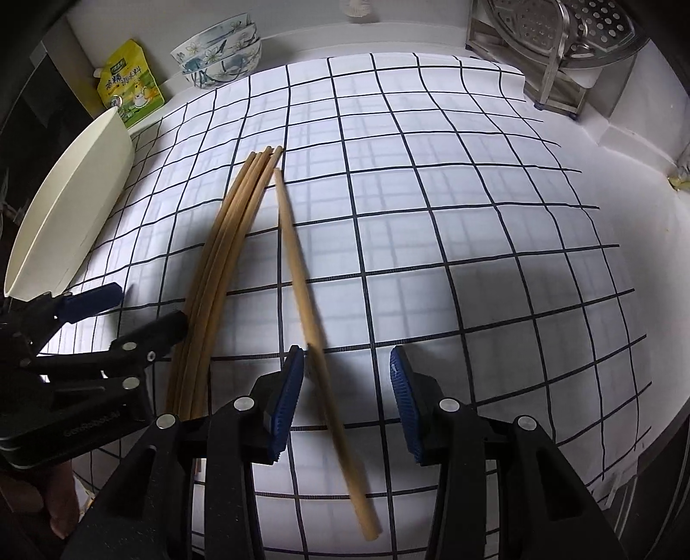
The estimated depth of the spot at pixel (358, 423) from the camera is 118mm.
Of the spot at pixel (359, 267) and the spot at pixel (277, 434), the shallower in depth is the spot at pixel (277, 434).
In the real scene, the spot at pixel (155, 301) and the spot at pixel (358, 423) are separated by 157mm, point to point.
